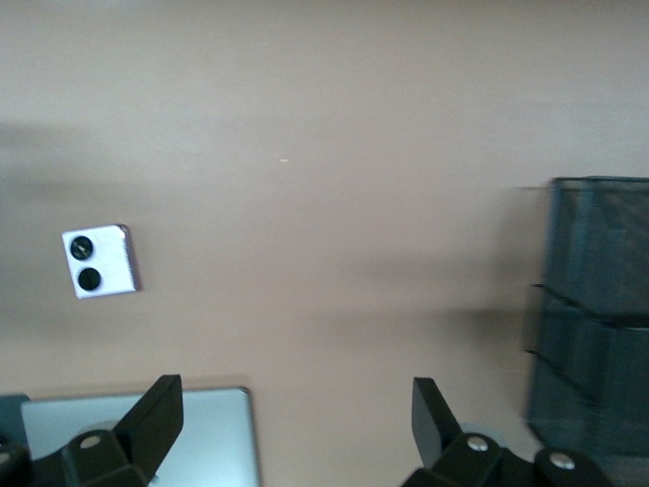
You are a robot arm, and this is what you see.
how much do i slide the jaws over and up or down so they're lined up on the shut grey laptop @ (211, 437)
Answer:
5.6 inches to the left and 9.5 inches down, roughly.
